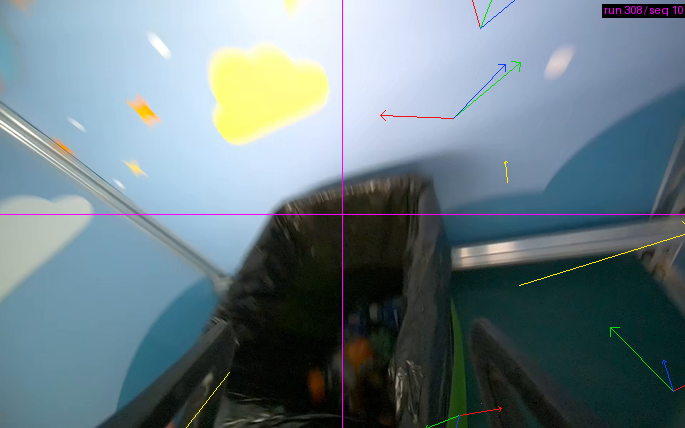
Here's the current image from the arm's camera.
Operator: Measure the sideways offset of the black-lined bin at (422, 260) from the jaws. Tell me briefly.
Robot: Just about 8.2 cm to the right.
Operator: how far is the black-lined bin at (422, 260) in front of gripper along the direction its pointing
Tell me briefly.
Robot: Roughly 12.6 cm ahead of the tips.
